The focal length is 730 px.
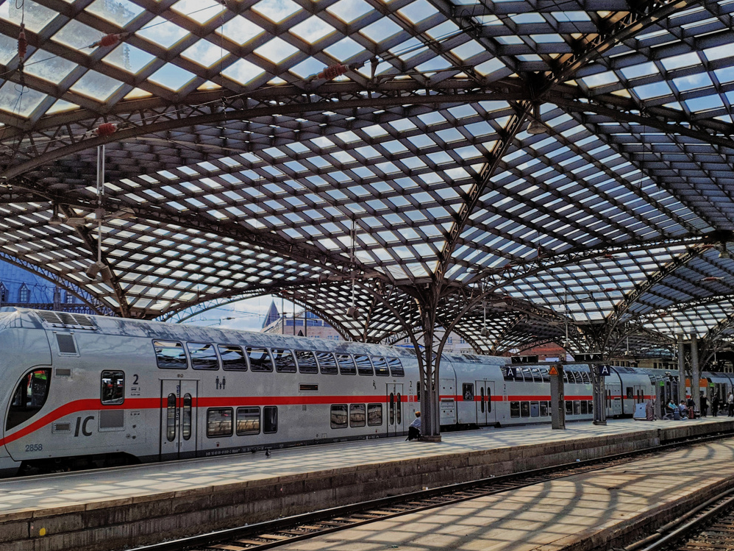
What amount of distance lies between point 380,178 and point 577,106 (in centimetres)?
1036

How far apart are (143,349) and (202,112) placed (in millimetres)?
7009

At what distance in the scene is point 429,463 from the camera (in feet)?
75.8

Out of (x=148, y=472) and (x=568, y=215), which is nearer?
(x=148, y=472)

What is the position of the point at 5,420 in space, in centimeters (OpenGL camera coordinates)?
(-868, -348, -1721)

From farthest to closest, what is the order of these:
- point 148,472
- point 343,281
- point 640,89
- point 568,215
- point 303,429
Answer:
1. point 343,281
2. point 568,215
3. point 303,429
4. point 640,89
5. point 148,472

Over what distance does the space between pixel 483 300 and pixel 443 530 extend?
1503 inches

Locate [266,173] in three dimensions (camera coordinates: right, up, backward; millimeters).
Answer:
(-4298, 4344, -31362)

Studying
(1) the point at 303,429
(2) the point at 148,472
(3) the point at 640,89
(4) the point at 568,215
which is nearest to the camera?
(2) the point at 148,472

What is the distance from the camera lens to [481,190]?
101 feet

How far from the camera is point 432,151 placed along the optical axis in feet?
93.8

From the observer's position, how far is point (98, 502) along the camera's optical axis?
1364 cm

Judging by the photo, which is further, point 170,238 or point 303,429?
point 170,238

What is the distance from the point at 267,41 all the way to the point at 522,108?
9490mm

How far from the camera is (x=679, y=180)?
32.9 m

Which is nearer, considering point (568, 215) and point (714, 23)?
point (714, 23)

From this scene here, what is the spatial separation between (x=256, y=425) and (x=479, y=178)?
1349 cm

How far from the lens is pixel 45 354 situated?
18.1 metres

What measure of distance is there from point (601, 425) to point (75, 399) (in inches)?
1370

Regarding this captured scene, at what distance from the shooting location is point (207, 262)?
4726 centimetres

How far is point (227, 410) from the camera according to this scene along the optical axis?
23970 mm

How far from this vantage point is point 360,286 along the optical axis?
49.4m

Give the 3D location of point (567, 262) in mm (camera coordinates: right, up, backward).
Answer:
(11606, 691, -42390)
